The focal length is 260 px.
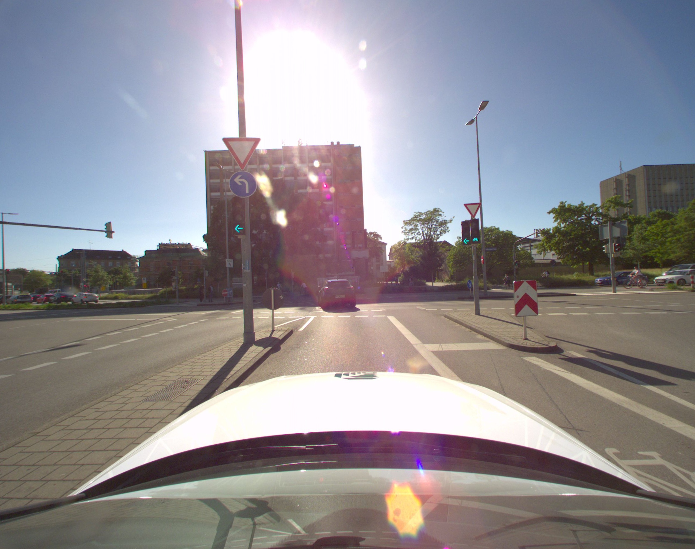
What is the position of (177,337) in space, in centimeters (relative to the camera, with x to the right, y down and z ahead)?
(-510, 185, 759)

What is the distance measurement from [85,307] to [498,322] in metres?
35.8

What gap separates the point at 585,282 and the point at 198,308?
3794cm

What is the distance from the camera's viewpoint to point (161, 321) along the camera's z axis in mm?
11482

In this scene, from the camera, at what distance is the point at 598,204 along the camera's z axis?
39083mm

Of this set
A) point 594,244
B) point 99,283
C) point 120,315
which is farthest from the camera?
point 99,283

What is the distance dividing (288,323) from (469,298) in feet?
41.4

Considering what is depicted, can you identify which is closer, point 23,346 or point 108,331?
point 23,346

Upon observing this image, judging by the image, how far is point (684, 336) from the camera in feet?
19.0

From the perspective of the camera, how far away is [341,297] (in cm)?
1314

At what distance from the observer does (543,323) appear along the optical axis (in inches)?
296

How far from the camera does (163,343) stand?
6786 millimetres

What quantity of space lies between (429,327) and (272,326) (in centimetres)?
461

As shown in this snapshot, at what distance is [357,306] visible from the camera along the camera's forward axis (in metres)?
13.8

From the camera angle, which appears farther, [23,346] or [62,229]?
[62,229]

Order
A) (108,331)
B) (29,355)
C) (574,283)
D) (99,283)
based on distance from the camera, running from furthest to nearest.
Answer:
(99,283)
(574,283)
(108,331)
(29,355)

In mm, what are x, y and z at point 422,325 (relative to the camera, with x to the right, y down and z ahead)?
(2105, 1560, 7826)

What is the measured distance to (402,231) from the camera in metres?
60.3

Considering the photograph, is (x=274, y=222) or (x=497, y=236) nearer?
(x=497, y=236)

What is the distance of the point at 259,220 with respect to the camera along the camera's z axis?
4143 centimetres

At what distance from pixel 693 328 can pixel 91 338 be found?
16.6 metres

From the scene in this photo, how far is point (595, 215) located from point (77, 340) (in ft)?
182

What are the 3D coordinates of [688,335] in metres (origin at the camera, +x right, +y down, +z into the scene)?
(7.51, 1.37, 5.81)
